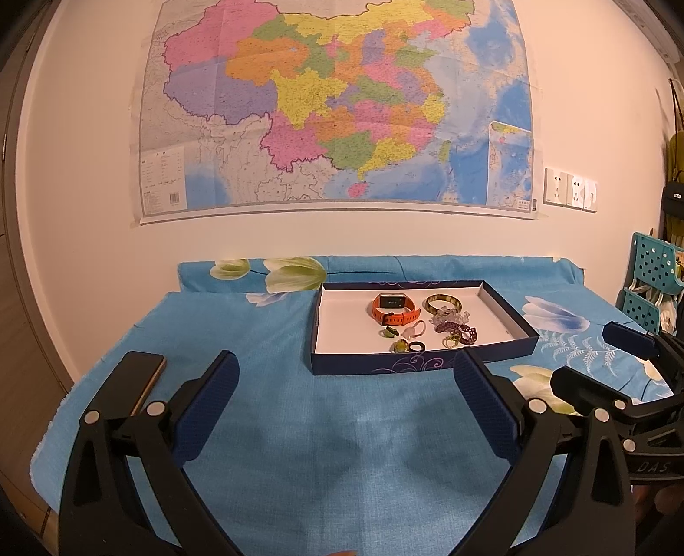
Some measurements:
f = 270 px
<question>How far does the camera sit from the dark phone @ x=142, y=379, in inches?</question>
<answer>9.4 inches</answer>
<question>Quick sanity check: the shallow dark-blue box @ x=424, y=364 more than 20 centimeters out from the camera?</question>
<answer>Yep</answer>
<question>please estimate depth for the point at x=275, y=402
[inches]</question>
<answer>9.8 inches</answer>
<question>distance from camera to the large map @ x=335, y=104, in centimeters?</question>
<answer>42.0 centimeters</answer>
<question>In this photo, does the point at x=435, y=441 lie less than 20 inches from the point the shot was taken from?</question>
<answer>Yep</answer>
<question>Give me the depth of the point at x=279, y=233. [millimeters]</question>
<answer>515 millimeters</answer>
